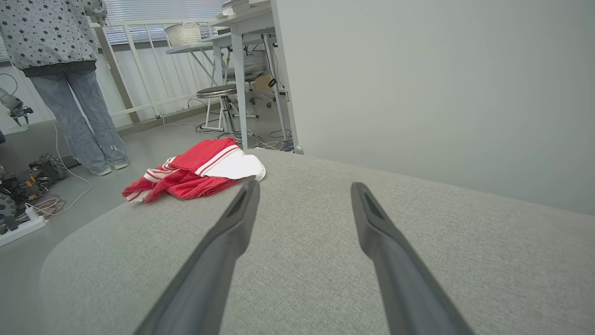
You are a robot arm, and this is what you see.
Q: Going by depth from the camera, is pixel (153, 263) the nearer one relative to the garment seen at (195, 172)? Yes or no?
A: Yes
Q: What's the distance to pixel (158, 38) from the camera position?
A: 264.4 centimeters
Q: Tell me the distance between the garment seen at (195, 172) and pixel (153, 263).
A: 17.5 centimeters
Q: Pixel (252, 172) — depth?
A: 44.0 centimeters
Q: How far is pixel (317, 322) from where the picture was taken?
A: 20.0 centimeters
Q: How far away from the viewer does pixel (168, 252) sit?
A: 31.3 centimeters
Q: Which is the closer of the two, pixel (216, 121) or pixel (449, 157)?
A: Pixel (449, 157)
